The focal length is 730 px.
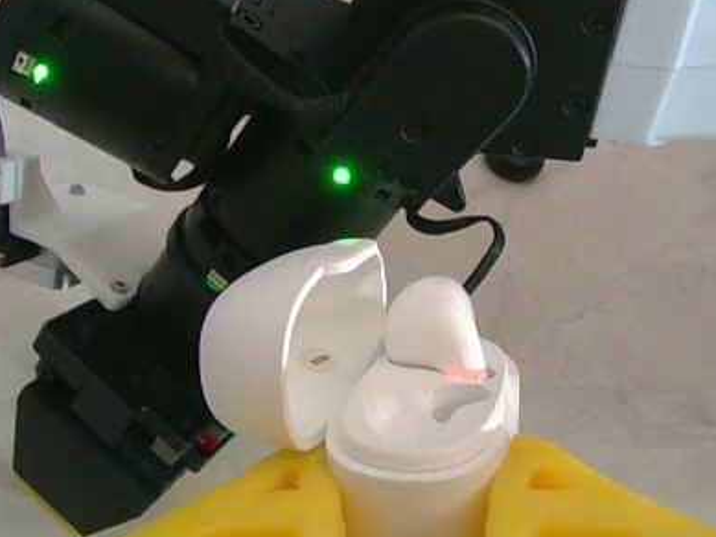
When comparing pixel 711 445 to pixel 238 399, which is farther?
pixel 711 445

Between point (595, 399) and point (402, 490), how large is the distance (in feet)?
1.245

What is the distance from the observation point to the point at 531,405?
0.412 meters

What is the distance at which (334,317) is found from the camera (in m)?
0.106

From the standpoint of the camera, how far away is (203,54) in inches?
7.50

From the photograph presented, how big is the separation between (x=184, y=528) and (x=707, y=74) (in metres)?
0.160

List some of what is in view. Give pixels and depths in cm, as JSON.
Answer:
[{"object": "white charging case", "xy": [405, 479], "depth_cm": 7.6}]

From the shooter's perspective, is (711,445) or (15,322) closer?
(15,322)

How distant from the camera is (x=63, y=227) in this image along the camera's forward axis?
26.8 cm

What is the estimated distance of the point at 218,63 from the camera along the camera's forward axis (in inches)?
7.42

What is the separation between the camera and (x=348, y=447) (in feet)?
0.265

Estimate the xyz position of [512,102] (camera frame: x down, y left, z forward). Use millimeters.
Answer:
(-38, -36, 163)

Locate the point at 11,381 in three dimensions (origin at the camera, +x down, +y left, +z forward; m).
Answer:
(0.052, 0.159, 0.349)

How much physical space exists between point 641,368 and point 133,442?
0.326 m

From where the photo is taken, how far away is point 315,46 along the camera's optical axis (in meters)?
0.195

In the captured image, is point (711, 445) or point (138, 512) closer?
point (138, 512)

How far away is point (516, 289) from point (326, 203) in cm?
29.9

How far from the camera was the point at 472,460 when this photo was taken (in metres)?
0.079
